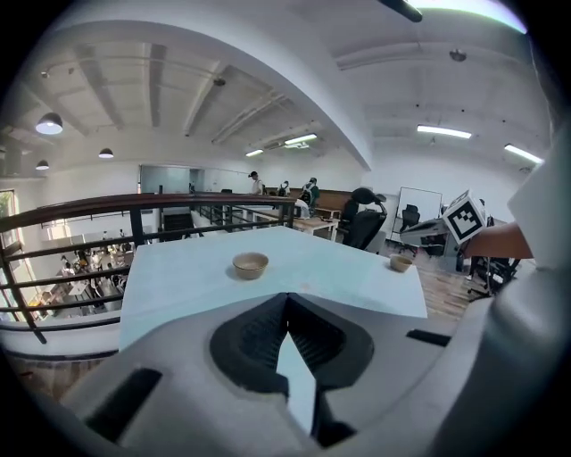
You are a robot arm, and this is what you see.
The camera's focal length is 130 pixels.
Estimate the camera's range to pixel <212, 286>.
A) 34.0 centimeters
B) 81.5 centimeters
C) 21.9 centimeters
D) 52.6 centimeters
A

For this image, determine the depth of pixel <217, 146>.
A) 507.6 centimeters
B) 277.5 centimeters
A

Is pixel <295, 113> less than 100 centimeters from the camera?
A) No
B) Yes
A

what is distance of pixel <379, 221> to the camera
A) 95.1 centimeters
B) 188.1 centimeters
A

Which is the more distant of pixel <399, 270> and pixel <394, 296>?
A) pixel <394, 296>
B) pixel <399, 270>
B

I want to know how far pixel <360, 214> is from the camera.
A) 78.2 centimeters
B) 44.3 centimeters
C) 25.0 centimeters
A

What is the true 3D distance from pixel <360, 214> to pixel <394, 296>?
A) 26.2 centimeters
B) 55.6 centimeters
B

